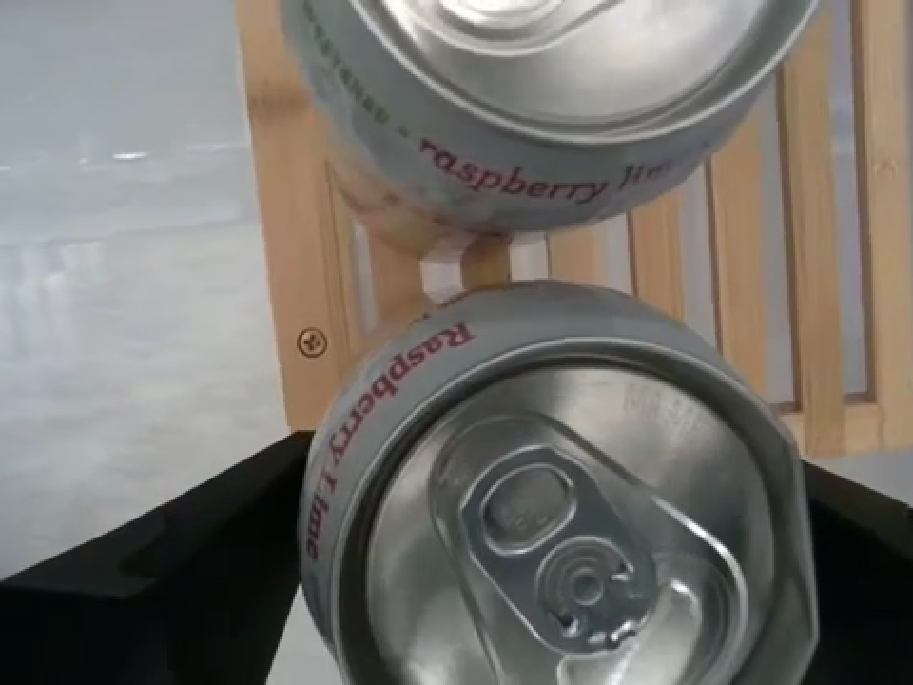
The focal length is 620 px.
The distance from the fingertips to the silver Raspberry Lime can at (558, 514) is 4.1 centimeters.
